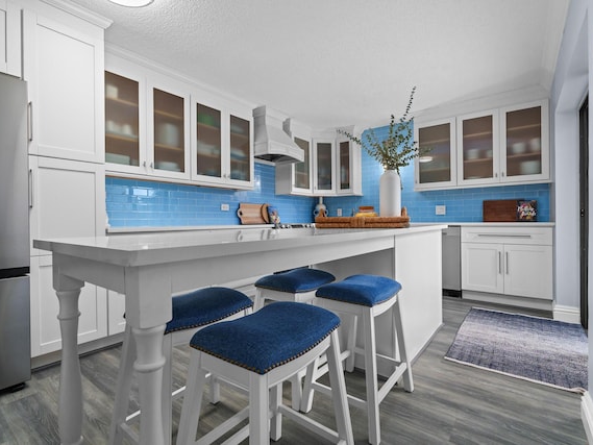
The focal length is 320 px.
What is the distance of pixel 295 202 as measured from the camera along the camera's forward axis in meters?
5.10

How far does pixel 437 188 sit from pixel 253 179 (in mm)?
2374

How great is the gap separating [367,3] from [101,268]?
7.61 ft

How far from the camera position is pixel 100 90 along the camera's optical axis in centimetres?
239

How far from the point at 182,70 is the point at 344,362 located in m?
2.98

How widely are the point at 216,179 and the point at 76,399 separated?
2569 mm

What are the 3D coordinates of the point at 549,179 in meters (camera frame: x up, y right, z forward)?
(0.46, 2.73, 3.42)

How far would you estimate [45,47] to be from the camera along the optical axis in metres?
2.10

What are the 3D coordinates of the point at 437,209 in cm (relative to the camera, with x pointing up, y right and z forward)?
(18, 197, 445)

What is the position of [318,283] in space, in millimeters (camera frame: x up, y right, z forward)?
(-328, 117, 1702)

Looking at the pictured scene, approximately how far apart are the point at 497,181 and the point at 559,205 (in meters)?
0.77

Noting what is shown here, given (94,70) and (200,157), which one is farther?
(200,157)

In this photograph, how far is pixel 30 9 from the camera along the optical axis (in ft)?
6.65

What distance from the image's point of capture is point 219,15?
2.29 meters

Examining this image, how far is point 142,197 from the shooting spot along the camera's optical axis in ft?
10.5

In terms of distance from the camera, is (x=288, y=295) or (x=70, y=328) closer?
(x=70, y=328)

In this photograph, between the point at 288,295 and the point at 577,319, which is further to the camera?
the point at 577,319

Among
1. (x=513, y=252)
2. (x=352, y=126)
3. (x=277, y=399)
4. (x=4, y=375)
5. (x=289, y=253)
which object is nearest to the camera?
(x=289, y=253)

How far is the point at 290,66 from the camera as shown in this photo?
10.00ft

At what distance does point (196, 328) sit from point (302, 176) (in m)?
3.79

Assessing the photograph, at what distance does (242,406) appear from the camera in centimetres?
167

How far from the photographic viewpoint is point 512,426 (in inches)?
58.7

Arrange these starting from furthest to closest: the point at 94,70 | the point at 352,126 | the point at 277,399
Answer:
the point at 352,126 → the point at 94,70 → the point at 277,399
